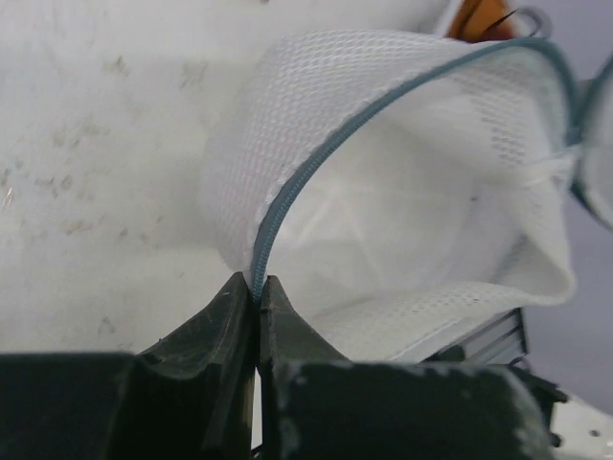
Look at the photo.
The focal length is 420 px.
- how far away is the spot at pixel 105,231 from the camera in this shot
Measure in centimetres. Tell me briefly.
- Looking through the camera, the spot at pixel 105,231 is about 30.8 centimetres away.
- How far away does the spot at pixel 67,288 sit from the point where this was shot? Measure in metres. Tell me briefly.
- Measured from the camera, the spot at pixel 67,288 is 0.286 metres away.
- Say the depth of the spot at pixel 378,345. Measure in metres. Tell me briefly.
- In this image, the depth of the spot at pixel 378,345 is roughly 0.187 metres.
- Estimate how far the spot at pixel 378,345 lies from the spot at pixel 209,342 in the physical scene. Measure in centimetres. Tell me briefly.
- distance from the spot at pixel 209,342 to the spot at pixel 378,345 is roughly 12.0 centimetres
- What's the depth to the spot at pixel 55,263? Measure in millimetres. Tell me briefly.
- The z-distance from the camera to the spot at pixel 55,263 is 282 millimetres.
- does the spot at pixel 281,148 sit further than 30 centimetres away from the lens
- No
